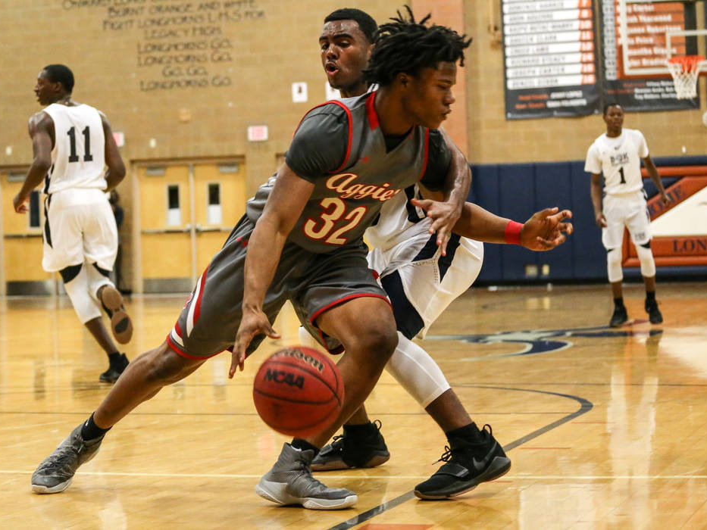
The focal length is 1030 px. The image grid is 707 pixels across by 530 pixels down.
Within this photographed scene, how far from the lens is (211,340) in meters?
3.30

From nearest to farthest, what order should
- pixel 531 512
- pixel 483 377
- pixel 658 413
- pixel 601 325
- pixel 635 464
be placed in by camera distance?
pixel 531 512, pixel 635 464, pixel 658 413, pixel 483 377, pixel 601 325

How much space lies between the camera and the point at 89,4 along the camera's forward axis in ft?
57.8

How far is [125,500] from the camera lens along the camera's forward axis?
11.1 feet

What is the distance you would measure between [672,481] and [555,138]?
1313cm

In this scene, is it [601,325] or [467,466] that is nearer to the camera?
[467,466]

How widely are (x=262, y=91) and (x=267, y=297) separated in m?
14.1

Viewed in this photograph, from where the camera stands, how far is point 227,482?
11.9 ft

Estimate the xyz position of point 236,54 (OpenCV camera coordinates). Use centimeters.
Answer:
(-196, -352, 1714)

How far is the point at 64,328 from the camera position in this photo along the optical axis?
37.1 ft

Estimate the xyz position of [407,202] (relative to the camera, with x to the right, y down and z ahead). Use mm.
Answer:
(206, -239, 3940)

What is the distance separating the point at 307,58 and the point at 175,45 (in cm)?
233

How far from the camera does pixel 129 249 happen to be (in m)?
17.7

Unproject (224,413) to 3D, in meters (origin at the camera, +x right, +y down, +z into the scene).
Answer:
(-0.65, 0.75, 5.21)

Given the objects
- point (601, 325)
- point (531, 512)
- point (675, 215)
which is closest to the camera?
point (531, 512)

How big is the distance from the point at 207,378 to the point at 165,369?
333cm

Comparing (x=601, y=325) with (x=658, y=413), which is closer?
(x=658, y=413)

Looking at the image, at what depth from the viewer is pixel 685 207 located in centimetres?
1540

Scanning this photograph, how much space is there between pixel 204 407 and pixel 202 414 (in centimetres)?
23

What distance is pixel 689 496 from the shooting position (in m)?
3.13

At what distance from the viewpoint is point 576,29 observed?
51.5 feet

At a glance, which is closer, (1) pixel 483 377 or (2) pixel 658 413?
(2) pixel 658 413

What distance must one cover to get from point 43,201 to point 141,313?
21.0 feet
